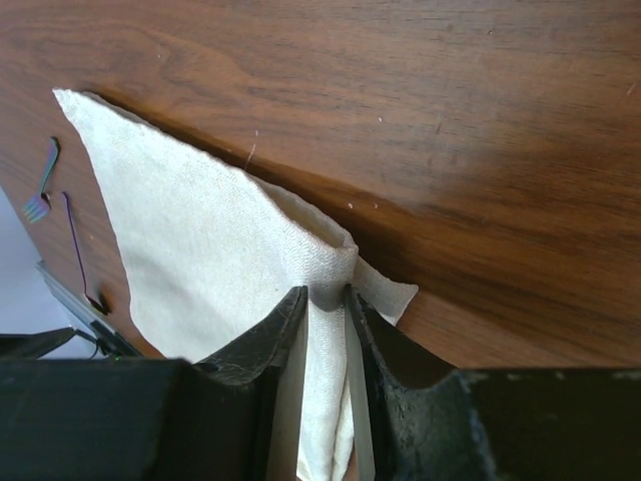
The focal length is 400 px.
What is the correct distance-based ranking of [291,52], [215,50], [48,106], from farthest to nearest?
[48,106] → [215,50] → [291,52]

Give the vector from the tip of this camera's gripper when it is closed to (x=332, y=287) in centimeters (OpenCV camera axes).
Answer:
(0.3, -0.2, 0.6)

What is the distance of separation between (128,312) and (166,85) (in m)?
0.34

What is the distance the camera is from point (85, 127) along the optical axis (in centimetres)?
25.0

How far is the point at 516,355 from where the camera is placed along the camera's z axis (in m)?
0.14

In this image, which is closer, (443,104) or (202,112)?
(443,104)

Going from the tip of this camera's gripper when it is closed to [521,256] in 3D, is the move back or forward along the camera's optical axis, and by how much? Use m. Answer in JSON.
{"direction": "back", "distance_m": 0.030}

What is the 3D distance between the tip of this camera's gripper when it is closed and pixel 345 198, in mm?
37

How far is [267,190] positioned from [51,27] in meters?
0.19

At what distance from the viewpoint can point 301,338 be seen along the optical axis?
3.70 inches

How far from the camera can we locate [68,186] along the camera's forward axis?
1.212ft

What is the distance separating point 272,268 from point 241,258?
0.03 meters

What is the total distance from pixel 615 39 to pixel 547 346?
9.0 cm

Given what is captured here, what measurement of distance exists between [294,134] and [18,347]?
8.68 inches

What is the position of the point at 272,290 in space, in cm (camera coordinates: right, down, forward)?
(-2.9, 2.3, 20.9)

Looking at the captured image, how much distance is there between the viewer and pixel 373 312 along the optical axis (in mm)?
113

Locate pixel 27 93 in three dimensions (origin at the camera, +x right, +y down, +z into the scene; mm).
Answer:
(-244, -124, 316)

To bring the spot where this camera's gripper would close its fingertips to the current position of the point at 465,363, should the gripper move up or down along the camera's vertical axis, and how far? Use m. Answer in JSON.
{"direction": "down", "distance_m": 0.028}

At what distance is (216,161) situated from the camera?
186 millimetres

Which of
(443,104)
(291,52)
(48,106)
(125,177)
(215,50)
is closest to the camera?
(443,104)

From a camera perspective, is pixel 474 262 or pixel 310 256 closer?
pixel 474 262

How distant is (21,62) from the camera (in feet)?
0.96

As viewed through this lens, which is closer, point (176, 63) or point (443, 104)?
point (443, 104)

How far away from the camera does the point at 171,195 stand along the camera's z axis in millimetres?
233

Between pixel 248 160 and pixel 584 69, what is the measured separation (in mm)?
131

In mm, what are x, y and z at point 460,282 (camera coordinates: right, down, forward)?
(46, 12, 138)

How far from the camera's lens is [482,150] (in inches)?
4.37
